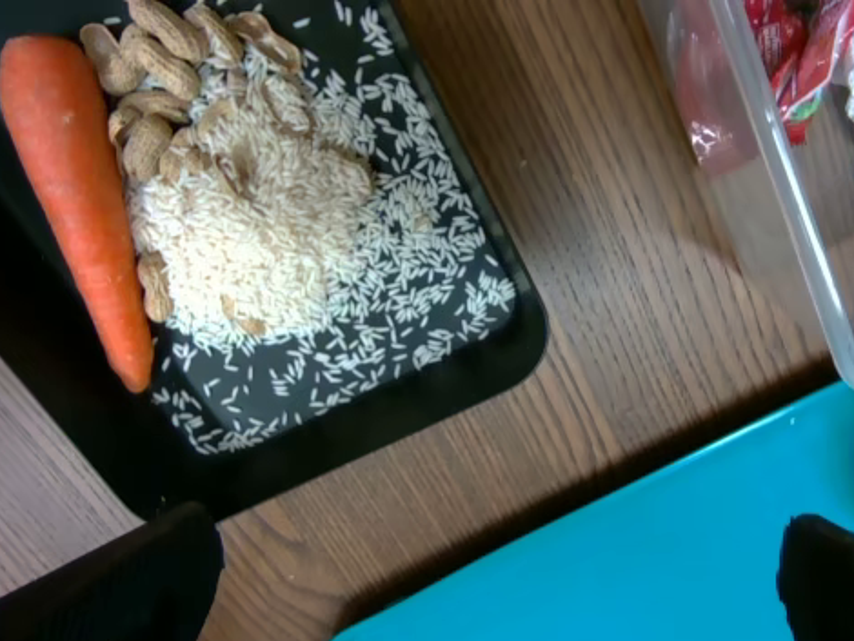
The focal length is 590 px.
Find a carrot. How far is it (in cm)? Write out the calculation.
Position in the image: (49, 88)
Edges: (30, 37), (146, 387)
Size in the image = sqrt((146 - 30)^2 + (387 - 37)^2) = 369 px
Actual size: about 13.3 cm
Distance = focal length * actual size / size in the image = 590 * 13.3 / 369 = 21.3 cm
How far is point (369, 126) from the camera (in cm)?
22.8
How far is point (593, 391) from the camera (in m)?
0.27
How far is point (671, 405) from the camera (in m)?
0.28
